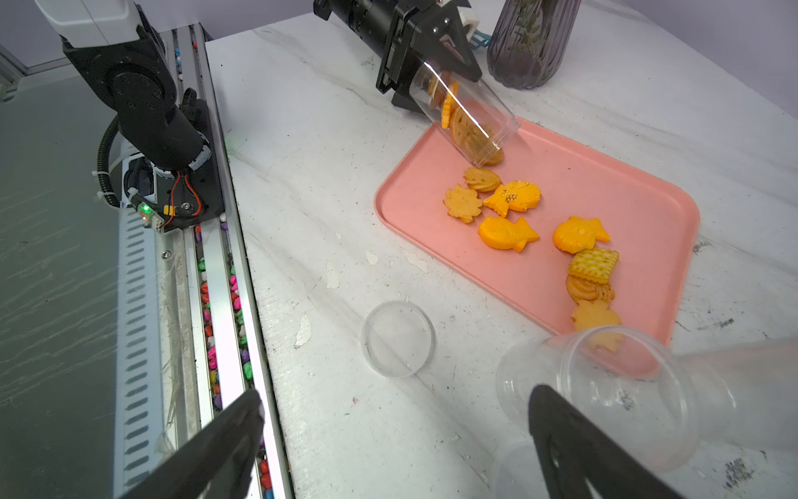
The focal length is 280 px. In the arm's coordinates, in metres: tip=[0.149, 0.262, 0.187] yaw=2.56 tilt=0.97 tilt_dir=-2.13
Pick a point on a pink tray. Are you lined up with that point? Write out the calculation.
Pink tray: at (591, 186)
Spot straight below the gripper: (402, 408)
Error right in the picture ≈ 0.225 m
Error up in the picture ≈ 0.216 m
Picture right, in the arm's axes = (cos(yaw), sin(yaw)) = (cos(2.56), sin(2.56)) = (-0.836, 0.549)
Picture up, in the arm's axes = (-sin(yaw), cos(yaw)) = (-0.549, -0.836)
Move = error right × picture right + error up × picture up = 0.225 × (-0.836, 0.549) + 0.216 × (-0.549, -0.836) = (-0.307, -0.057) m
New position = tip + move = (0.149, 0.262) + (-0.307, -0.057) = (-0.158, 0.205) m
Distance to move = √((-0.307)² + (-0.057)²) = 0.312 m
Lined up (within 0.02 m)? 0.312 ≥ 0.02, so no
